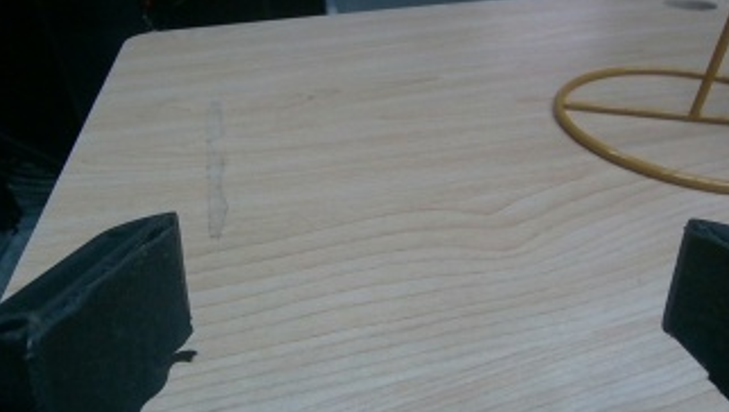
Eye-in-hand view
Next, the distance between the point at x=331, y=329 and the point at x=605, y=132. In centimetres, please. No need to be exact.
20

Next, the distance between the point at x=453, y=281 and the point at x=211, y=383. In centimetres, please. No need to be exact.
9

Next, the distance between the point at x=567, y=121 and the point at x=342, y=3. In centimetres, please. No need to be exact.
154

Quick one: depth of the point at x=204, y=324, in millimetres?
176

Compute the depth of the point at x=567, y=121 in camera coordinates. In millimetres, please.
280

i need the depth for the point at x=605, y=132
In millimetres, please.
275

